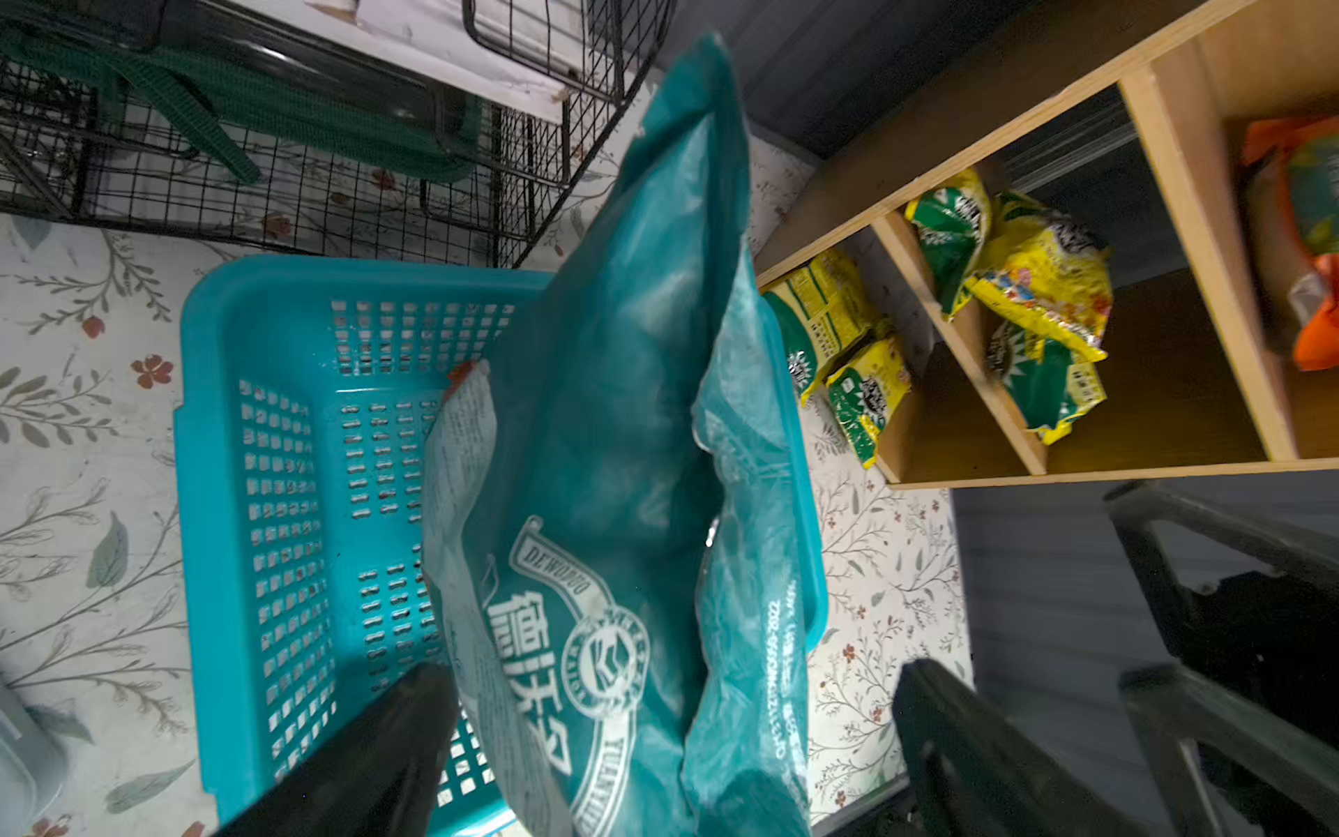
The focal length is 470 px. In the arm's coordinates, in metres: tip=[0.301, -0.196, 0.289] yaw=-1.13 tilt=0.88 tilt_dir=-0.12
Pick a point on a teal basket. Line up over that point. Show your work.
Teal basket: pixel (323, 347)
Going straight down, the gripper lands at: (451, 581)
Gap right in the image ≈ -0.087 m
Gap up in the image ≈ 0.125 m
Image right, in the arm's axes = (cos(yaw), sin(yaw)) = (cos(-1.13), sin(-1.13)) = (0.427, -0.904)
Image up, in the arm's axes = (-sin(yaw), cos(yaw)) = (0.904, 0.427)
Move = gap right × image right + gap up × image up = -0.087 × (0.427, -0.904) + 0.125 × (0.904, 0.427) = (0.076, 0.132) m
Goal = tip + move = (0.301, -0.196) + (0.076, 0.132) = (0.377, -0.064) m
Distance to move = √(0.076² + 0.132²) = 0.152 m
Lined up before the move (within 0.02 m)? 0.152 ≥ 0.02, so no
